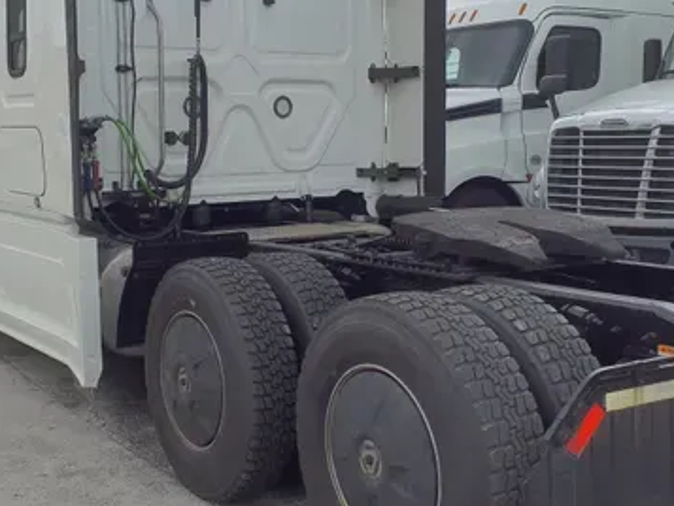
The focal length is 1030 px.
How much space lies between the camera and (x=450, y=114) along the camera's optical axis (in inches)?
363

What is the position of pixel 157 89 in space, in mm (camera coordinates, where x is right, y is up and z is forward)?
(-982, 893, 5572)

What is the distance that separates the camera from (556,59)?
899 cm

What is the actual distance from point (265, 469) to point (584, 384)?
1.80 metres

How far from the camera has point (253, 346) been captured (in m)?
4.18

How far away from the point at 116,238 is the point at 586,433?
3.07 m

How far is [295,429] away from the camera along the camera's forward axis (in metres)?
4.16

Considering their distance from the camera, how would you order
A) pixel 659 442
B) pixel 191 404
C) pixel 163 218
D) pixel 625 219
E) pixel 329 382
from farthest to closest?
pixel 625 219 → pixel 163 218 → pixel 191 404 → pixel 329 382 → pixel 659 442

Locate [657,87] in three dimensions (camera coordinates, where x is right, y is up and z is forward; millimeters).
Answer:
(2485, 1281, 7985)

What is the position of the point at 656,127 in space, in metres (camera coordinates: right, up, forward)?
(2.11, 0.83, 6.83)

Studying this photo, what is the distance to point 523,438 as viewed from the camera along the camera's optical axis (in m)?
3.03

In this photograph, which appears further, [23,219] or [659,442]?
[23,219]

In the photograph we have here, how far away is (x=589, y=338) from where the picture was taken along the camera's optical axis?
12.2 ft

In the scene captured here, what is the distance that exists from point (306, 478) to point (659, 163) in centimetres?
399

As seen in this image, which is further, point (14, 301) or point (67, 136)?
point (14, 301)

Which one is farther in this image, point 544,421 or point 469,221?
point 469,221

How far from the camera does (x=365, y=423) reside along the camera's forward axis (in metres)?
3.46

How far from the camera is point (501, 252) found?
150 inches

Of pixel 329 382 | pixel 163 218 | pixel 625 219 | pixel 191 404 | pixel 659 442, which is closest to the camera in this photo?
pixel 659 442

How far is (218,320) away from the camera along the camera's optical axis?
431 centimetres

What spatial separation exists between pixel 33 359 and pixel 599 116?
4.32 m

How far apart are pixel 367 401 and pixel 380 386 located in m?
0.10

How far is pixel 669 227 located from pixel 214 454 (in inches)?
145
